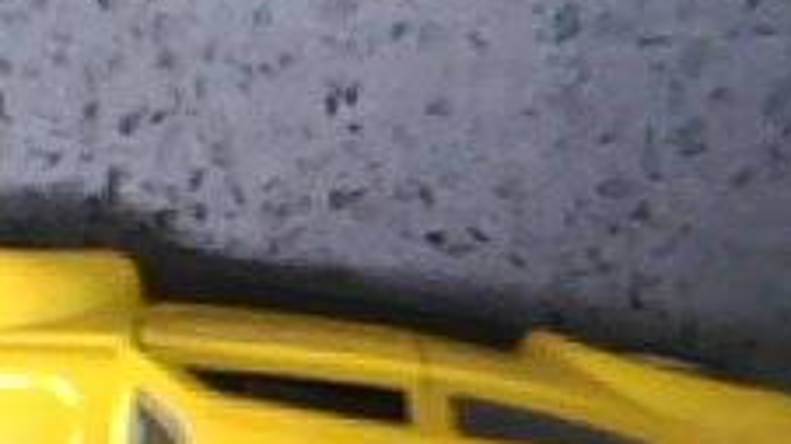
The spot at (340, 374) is 2.9 cm above the counter.
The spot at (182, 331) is 2.8 cm above the counter.
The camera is 17.7 cm above the counter.
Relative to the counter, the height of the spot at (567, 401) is 2.8 cm.
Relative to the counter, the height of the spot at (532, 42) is 0.0 cm.
